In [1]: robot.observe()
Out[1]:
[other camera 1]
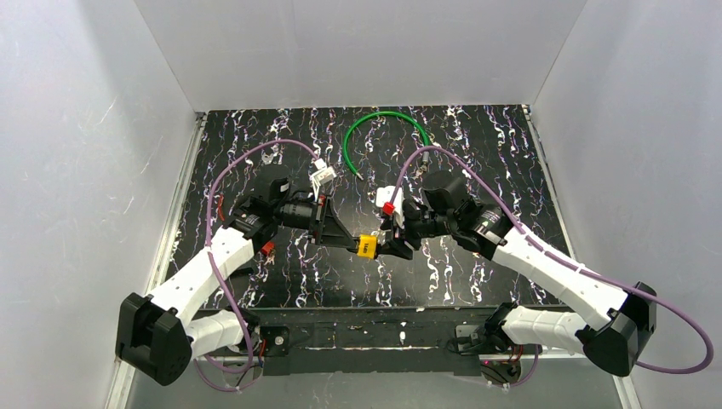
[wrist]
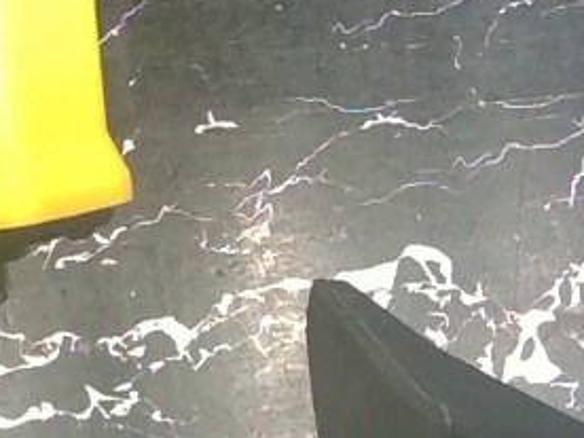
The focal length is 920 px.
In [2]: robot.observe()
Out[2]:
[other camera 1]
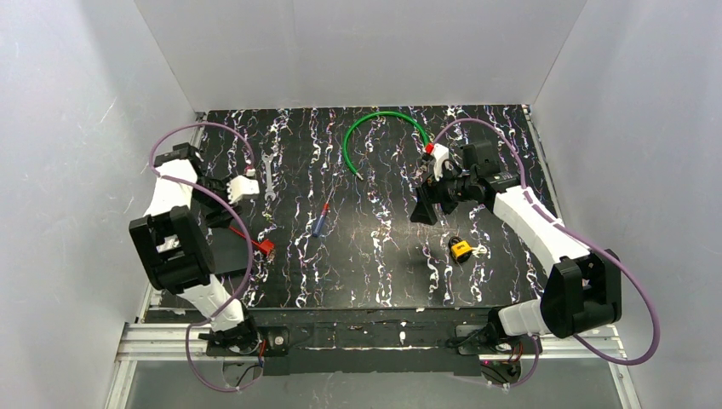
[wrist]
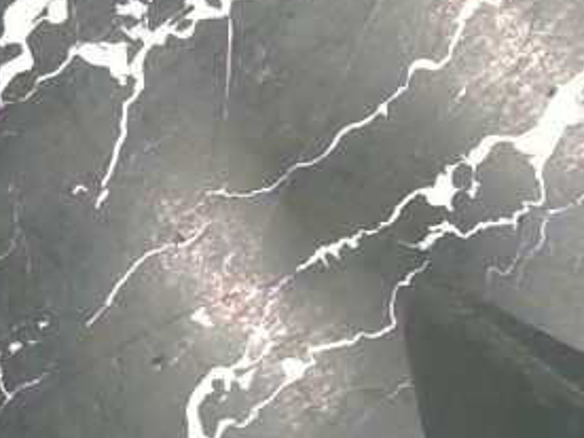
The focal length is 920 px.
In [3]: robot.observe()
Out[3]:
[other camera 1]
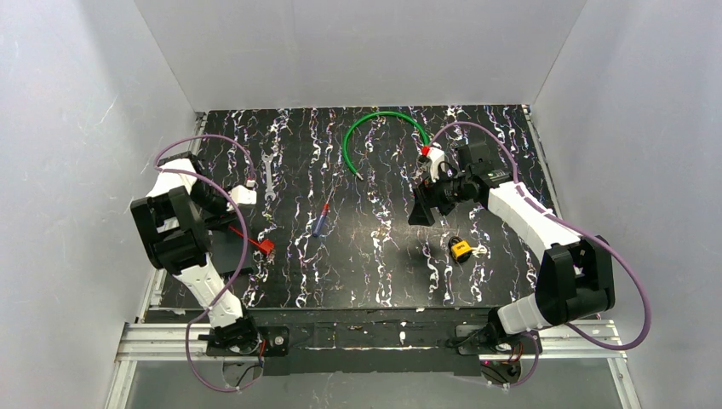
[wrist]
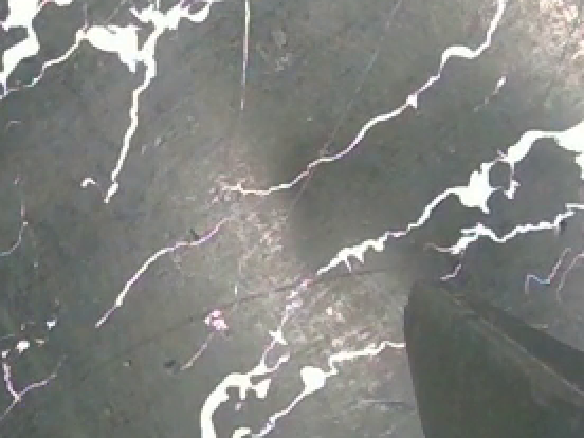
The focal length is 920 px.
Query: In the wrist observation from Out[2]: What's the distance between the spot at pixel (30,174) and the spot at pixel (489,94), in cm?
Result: Close to 14 centimeters.
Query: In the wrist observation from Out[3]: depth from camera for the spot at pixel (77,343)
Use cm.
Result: I'd say 28 centimeters.
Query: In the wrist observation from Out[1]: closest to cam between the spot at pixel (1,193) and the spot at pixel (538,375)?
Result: The closer one is the spot at pixel (1,193).
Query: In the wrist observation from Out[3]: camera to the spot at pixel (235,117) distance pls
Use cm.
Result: It's roughly 26 centimeters from the lens.
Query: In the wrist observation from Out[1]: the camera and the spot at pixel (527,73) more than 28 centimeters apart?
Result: yes
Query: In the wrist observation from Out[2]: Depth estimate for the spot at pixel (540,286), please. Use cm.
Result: Somewhere near 27 centimeters.
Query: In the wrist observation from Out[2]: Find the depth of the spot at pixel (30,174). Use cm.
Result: It's roughly 29 centimeters from the lens.
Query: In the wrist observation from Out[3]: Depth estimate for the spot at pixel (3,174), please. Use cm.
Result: Its depth is about 28 centimeters.
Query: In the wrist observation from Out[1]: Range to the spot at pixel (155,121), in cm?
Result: The depth is 35 centimeters.
